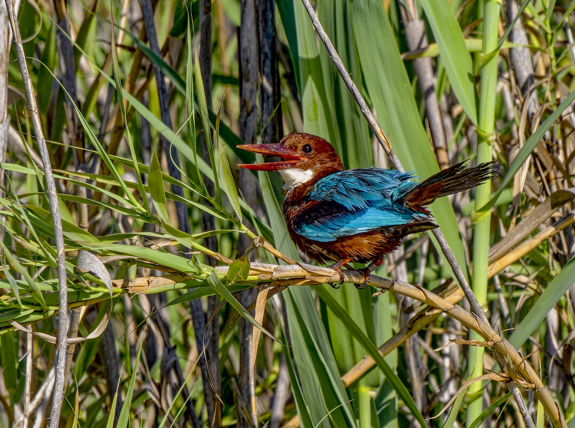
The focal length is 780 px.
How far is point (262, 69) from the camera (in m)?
0.98
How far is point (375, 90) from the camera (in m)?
0.81
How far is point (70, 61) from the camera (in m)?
1.02
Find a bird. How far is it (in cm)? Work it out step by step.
Position in the image: (355, 201)
Opposite edges: (240, 164), (492, 176)
Size in pixels = √((492 - 240)² + (176 - 164)²) = 252 px
Actual size ≈ 27.4 cm
Distance from the camera = focal length × actual size / size in pixels = 780 × 27.4 / 252 = 84.8 cm
